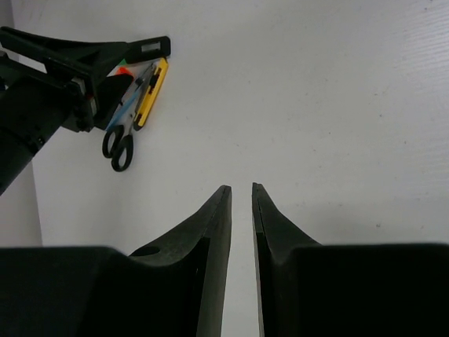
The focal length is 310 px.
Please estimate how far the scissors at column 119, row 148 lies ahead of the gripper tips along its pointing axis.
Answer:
The scissors at column 119, row 148 is 203 millimetres ahead.
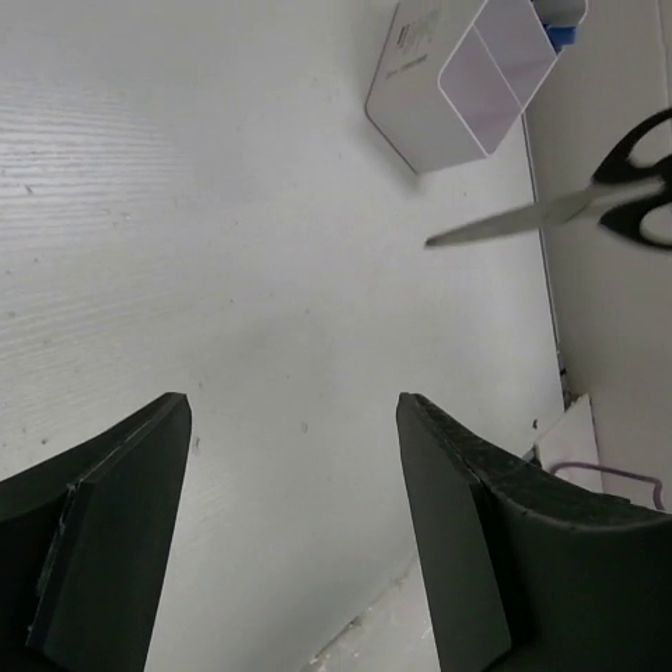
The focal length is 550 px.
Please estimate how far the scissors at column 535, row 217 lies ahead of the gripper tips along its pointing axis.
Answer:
The scissors at column 535, row 217 is 159 millimetres ahead.
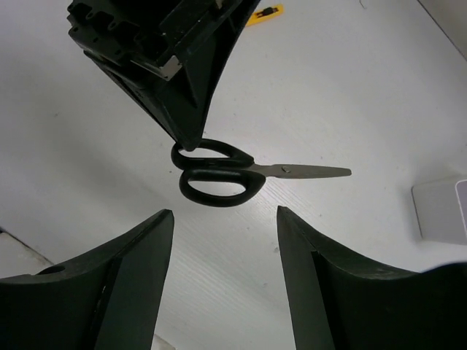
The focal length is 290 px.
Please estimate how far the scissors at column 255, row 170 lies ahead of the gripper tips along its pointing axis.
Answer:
The scissors at column 255, row 170 is 57 millimetres ahead.
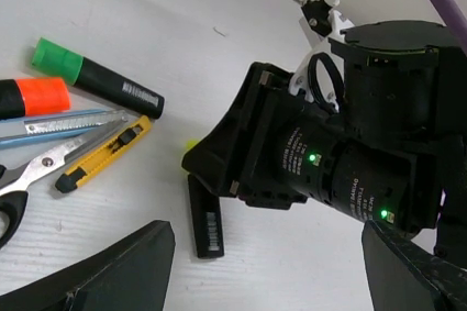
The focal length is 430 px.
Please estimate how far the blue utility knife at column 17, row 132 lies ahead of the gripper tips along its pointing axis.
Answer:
The blue utility knife at column 17, row 132 is 127 millimetres ahead.
